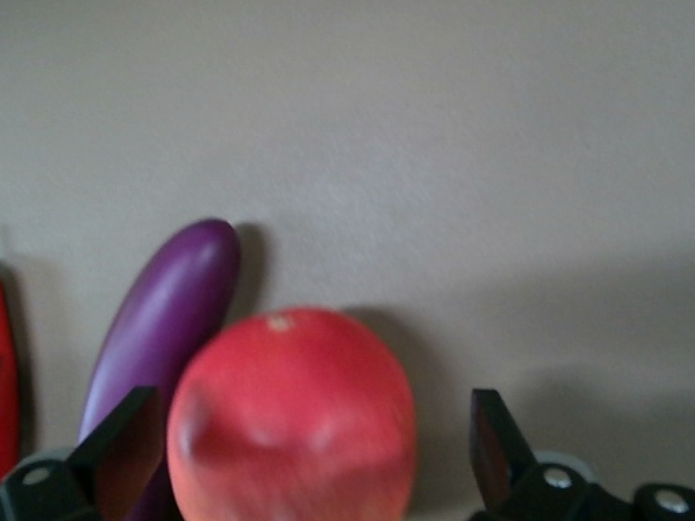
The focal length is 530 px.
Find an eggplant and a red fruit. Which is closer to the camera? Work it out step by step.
Eggplant: pixel (176, 305), depth: about 19.2 cm
Red fruit: pixel (293, 421), depth: about 14.1 cm
Compare the depths: 14.1 < 19.2
Closer to the camera: red fruit
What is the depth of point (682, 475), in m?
0.17
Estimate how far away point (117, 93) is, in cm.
25.1
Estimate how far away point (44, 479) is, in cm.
10.4
